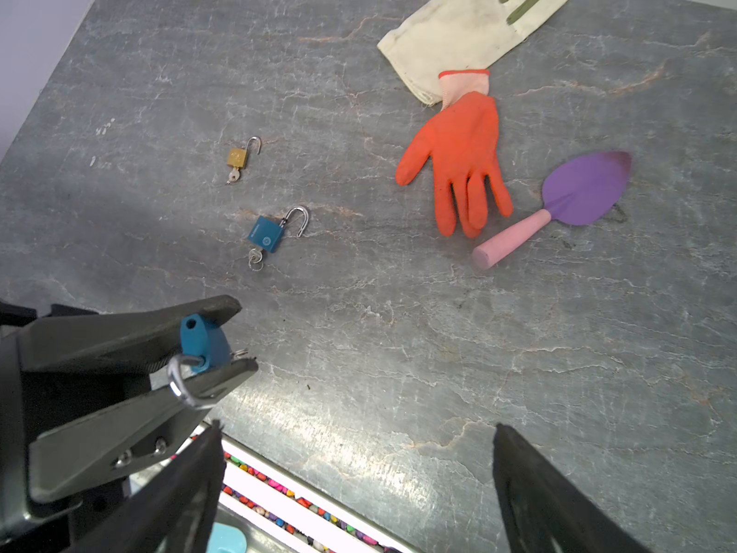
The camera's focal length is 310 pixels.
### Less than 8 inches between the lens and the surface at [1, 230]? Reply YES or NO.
NO.

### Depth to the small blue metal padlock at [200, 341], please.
Maybe 5.4 inches.

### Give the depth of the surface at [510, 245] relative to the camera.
It's 13.8 inches away.

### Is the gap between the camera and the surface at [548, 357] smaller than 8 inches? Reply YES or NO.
NO.

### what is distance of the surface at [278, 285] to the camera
It's about 15.8 inches away.

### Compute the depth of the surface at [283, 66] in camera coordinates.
17.9 inches.

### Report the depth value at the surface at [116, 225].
It's roughly 17.4 inches from the lens.

